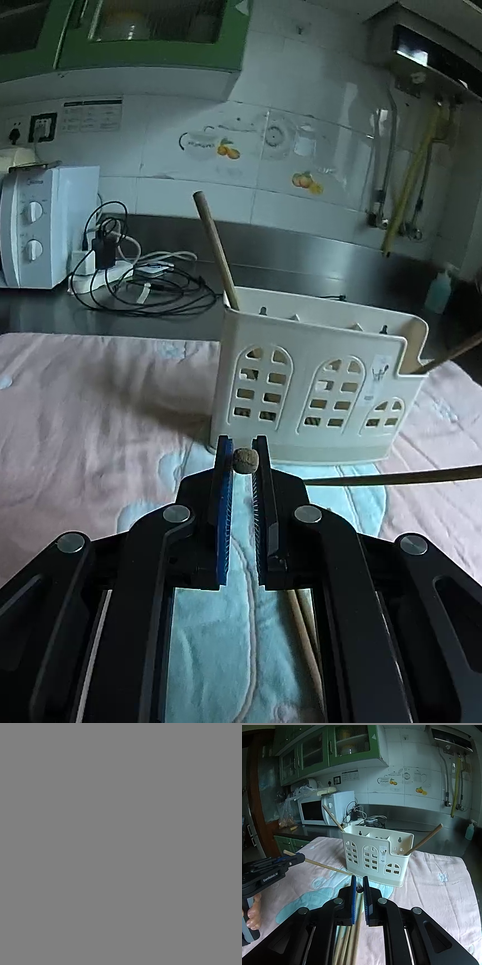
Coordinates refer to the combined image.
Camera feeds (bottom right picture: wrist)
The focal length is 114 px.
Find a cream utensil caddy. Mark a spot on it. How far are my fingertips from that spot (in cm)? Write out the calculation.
Where the fingertips would meet: at (358, 881), depth ≈ 12.9 cm
Cream utensil caddy: at (372, 854), depth ≈ 29.1 cm
Forward = object depth - fingertip depth = 29.1 - 12.9 = 16.2 cm
Right of the fingertips ≈ 3.7 cm
Down from the fingertips ≈ -2.6 cm
Distance = sqrt(forward^2 + right^2 + down^2) = sqrt(16.2^2 + 3.7^2 + (-2.6)^2) = 16.8 cm
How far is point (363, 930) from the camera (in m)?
0.202
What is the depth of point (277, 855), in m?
1.110
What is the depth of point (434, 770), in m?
0.580
